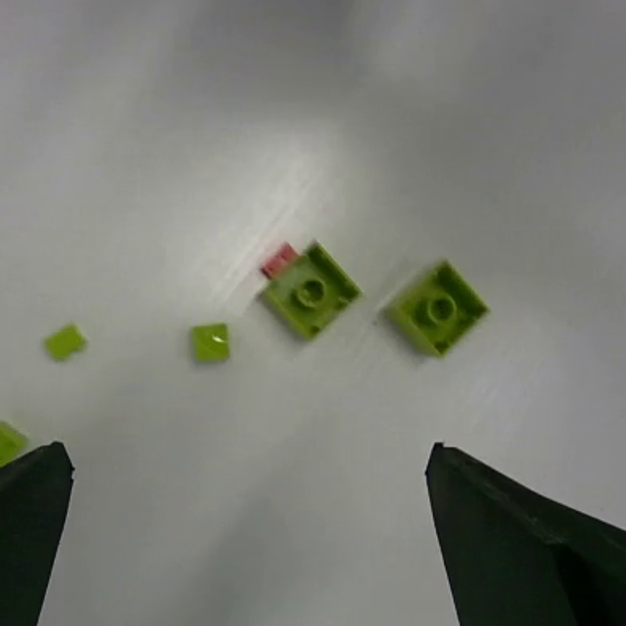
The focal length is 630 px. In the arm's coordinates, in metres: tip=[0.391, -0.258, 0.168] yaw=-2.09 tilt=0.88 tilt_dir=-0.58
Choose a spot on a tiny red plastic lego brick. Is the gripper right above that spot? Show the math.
Tiny red plastic lego brick: at (285, 256)
Going straight down, the gripper lands at: (237, 426)
Offset right in the picture ≈ 0.022 m
Offset up in the picture ≈ 0.078 m
Picture right, in the arm's axes = (cos(yaw), sin(yaw)) = (cos(-2.09), sin(-2.09)) = (-0.496, -0.868)
Picture up, in the arm's axes = (-sin(yaw), cos(yaw)) = (0.868, -0.496)
Move = offset right * picture right + offset up * picture up = 0.022 * (-0.496, -0.868) + 0.078 * (0.868, -0.496) = (0.057, -0.058) m
Goal = tip + move = (0.391, -0.258) + (0.057, -0.058) = (0.448, -0.316) m
Length of the move = sqrt(0.057^2 + (-0.058)^2) = 0.081 m
Lined up (within 0.02 m)? 0.081 >= 0.02, so no
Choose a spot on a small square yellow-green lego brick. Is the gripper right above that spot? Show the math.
Small square yellow-green lego brick: at (0, 443)
Going straight down, the gripper lands at: (237, 426)
Offset right in the picture ≈ -0.104 m
Offset up in the picture ≈ -0.005 m
Picture right, in the arm's axes = (cos(yaw), sin(yaw)) = (cos(-2.09), sin(-2.09)) = (-0.496, -0.868)
Picture up, in the arm's axes = (-sin(yaw), cos(yaw)) = (0.868, -0.496)
Move = offset right * picture right + offset up * picture up = -0.104 * (-0.496, -0.868) + (-0.005) * (0.868, -0.496) = (0.047, 0.093) m
Goal = tip + move = (0.391, -0.258) + (0.047, 0.093) = (0.438, -0.165) m
Length of the move = sqrt(0.047^2 + 0.093^2) = 0.104 m
Lined up (within 0.02 m)? 0.104 >= 0.02, so no
